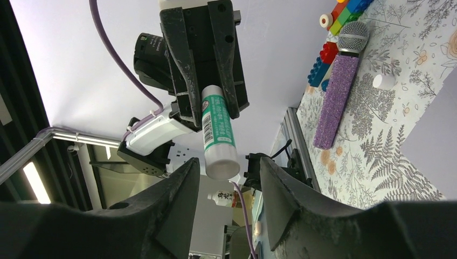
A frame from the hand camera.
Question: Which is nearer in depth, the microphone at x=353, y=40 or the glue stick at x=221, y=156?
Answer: the glue stick

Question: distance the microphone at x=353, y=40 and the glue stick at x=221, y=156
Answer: about 0.390 m

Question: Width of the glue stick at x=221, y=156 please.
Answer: about 0.017 m

